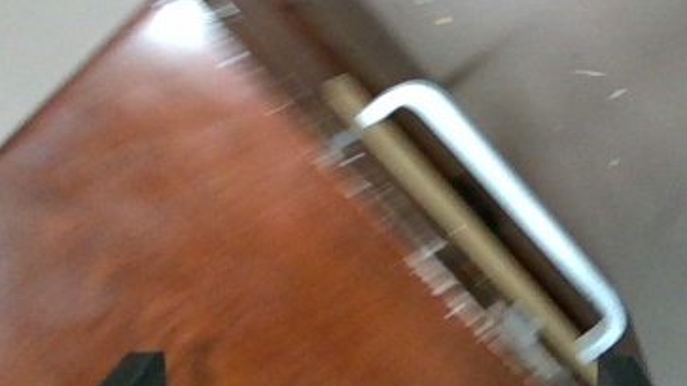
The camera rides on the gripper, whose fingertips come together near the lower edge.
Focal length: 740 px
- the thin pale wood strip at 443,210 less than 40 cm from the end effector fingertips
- yes
